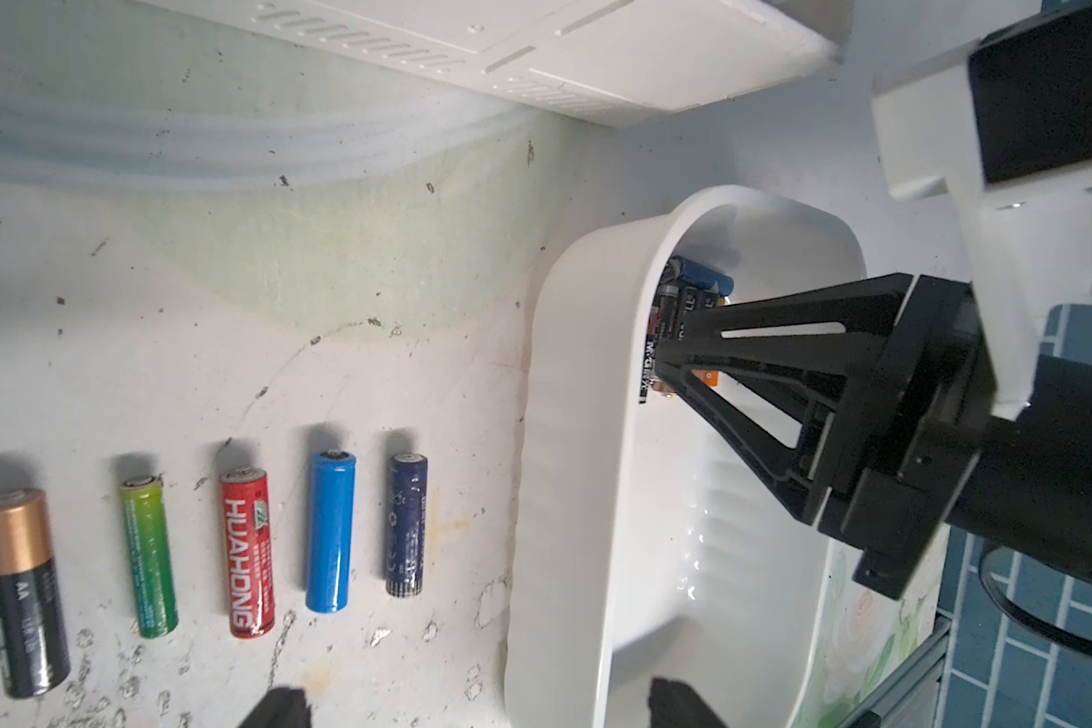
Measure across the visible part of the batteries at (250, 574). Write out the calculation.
Physical span ≈ 5.0 cm
Opposite edges: (242, 469), (255, 638)
Apparent span = √((255 − 242)² + (638 − 469)²) = 169 px
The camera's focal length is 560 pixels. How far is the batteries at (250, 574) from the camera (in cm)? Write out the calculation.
Distance from the camera = focal length × physical span ÷ apparent span = 560 × 5.0 ÷ 169 = 16.6 cm
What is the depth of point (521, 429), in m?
0.234
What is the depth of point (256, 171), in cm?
16.2
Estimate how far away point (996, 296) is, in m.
0.142
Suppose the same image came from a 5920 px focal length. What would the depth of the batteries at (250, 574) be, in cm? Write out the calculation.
Distance from the camera = focal length × physical span ÷ apparent span = 5920 × 5.0 ÷ 169 = 175.1 cm
